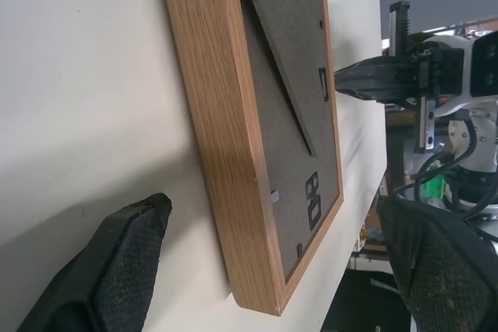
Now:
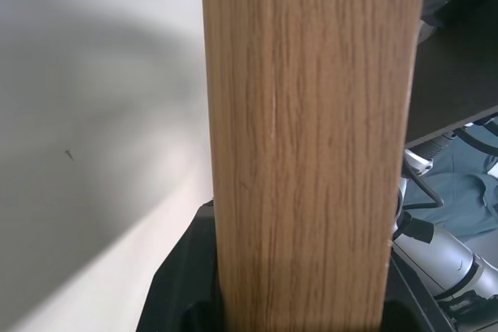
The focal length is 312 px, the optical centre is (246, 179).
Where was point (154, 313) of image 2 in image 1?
on the gripper
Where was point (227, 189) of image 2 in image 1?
moved
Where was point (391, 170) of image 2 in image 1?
moved
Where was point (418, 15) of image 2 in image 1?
moved
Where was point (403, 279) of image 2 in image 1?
on the gripper
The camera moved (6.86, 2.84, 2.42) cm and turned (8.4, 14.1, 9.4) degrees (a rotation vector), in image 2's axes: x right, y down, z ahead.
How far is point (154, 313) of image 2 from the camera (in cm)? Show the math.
Match in image 1: it moves with the camera, so can't triangulate
Depth: about 5.9 cm
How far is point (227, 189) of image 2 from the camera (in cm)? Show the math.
Match in image 1: it moved, so can't triangulate
Depth: about 5.8 cm
